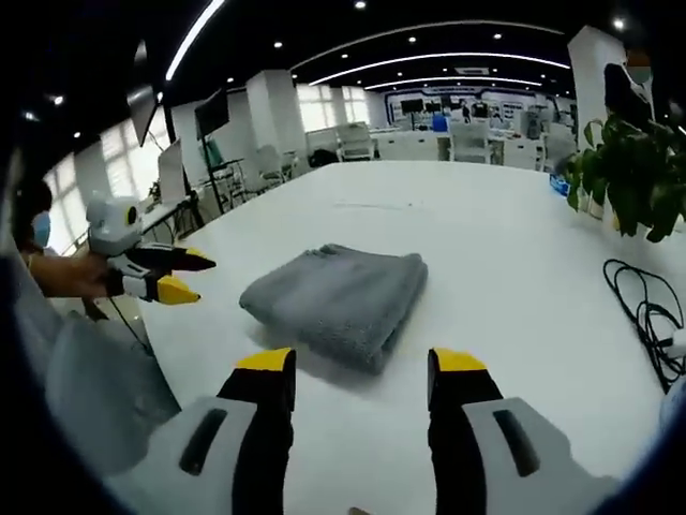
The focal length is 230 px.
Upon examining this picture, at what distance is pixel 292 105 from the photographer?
396.2 centimetres

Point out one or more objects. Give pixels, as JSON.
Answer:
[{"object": "black cable", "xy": [643, 306]}, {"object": "green leafy plant", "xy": [634, 171]}]

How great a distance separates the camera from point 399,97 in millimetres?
5567

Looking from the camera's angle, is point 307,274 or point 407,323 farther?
point 307,274

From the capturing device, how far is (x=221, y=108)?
1403 millimetres

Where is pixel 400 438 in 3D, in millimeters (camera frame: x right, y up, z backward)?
(39, -156, -138)

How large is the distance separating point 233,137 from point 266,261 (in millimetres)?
5044

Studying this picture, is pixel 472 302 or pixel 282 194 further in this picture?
pixel 282 194

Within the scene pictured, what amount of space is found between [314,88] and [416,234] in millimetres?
6419

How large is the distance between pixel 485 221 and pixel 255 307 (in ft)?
1.459

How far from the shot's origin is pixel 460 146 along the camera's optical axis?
90.00 inches

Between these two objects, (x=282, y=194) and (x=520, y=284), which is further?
(x=282, y=194)

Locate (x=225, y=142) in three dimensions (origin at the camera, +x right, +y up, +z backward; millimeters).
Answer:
(-2764, 2337, -3933)

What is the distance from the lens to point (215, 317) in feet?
0.980

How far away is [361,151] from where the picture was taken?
285.4cm

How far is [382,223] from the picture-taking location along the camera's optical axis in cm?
47.4

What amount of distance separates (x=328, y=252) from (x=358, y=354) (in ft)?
0.620

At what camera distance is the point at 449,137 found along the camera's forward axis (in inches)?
93.63
